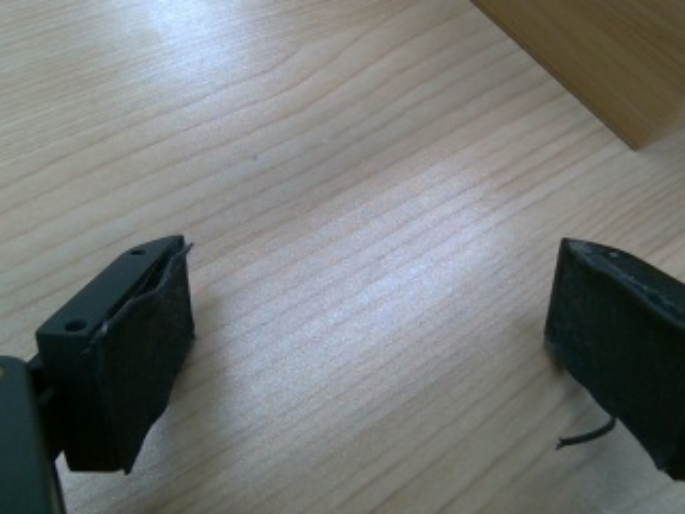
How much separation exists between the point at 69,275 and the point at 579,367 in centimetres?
10.9

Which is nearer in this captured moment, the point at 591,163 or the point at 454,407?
the point at 454,407

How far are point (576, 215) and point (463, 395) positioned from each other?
5.6 cm

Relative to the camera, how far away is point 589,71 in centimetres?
12.9

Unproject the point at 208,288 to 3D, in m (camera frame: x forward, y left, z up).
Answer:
(0.105, 0.031, -0.007)

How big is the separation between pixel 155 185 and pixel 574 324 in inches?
3.96

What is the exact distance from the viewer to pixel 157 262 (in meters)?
0.08

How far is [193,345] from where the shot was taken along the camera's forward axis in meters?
0.10

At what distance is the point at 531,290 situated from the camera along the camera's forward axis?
0.11 metres

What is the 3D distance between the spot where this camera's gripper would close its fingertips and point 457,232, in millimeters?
26

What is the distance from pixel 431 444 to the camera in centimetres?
9.2

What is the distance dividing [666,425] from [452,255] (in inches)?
2.17

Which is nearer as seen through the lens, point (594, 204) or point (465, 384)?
point (465, 384)

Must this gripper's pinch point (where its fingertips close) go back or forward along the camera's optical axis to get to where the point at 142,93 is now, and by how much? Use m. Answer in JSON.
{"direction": "forward", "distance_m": 0.019}

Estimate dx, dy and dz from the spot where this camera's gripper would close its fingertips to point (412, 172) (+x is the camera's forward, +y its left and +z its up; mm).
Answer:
(10, -13, 29)

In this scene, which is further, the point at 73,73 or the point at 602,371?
the point at 73,73

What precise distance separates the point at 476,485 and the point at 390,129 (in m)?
0.09

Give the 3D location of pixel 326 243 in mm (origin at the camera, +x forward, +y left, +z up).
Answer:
(112, 4, 3)

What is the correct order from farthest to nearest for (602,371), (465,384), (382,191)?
(382,191) > (465,384) > (602,371)

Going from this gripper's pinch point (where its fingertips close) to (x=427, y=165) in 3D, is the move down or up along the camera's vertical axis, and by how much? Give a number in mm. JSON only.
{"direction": "up", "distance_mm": 31}

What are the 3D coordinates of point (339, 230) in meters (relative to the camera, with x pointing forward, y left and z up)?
(0.114, 0.001, 0.007)

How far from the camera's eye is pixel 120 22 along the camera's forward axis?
0.477ft

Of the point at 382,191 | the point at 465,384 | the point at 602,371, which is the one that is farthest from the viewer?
the point at 382,191

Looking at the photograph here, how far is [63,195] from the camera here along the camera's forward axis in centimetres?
11.5

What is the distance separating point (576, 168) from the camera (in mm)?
125

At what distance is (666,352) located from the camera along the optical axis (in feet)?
0.21

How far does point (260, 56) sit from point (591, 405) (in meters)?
0.13
